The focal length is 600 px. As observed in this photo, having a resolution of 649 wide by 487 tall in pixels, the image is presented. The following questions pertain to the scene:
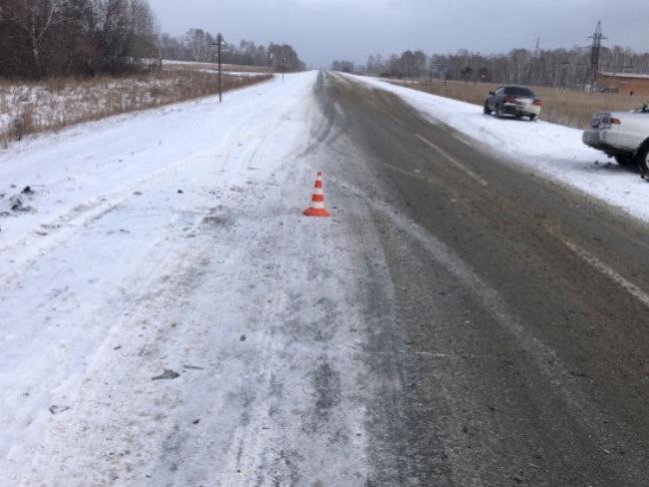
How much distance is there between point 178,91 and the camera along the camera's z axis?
3475 cm

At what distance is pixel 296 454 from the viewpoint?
310cm

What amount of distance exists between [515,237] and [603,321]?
2544mm

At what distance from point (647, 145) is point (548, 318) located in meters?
9.52

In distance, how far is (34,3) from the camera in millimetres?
40948

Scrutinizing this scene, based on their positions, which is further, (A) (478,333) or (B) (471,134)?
(B) (471,134)

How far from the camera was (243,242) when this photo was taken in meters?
6.65

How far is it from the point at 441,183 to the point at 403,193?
1407 millimetres

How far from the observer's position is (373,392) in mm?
3734

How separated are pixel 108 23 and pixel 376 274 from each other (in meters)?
54.6

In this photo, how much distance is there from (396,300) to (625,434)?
2.23 meters

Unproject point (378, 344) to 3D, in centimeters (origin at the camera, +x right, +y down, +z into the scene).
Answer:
(40, 74, 440)

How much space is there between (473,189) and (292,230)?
450 centimetres

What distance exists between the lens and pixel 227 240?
6.68 m

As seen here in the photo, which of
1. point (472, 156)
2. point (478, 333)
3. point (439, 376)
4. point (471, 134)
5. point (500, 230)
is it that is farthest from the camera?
point (471, 134)

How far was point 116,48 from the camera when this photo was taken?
53.5m

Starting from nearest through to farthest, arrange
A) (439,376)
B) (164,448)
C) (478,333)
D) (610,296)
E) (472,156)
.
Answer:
(164,448), (439,376), (478,333), (610,296), (472,156)

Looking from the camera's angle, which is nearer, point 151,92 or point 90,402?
point 90,402

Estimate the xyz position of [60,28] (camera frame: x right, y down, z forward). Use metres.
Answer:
(-19.46, -15.84, 43.82)

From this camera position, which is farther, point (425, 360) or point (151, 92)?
point (151, 92)

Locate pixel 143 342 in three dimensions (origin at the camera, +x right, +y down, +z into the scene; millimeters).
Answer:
(-1270, 693, 4178)

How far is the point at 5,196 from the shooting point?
25.4 ft

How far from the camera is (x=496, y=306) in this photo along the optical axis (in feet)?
17.2
